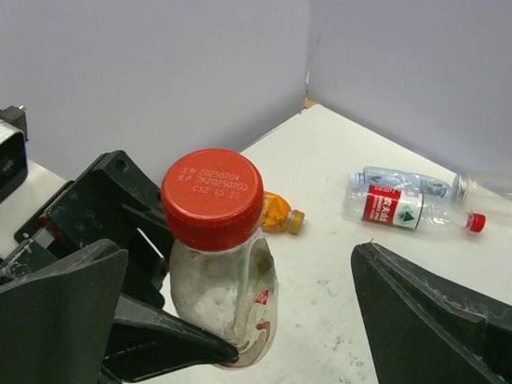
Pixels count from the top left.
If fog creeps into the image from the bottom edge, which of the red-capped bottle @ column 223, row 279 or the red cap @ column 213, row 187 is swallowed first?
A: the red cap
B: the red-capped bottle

B

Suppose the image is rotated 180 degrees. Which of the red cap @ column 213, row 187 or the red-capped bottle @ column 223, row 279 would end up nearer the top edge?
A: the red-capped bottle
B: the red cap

A

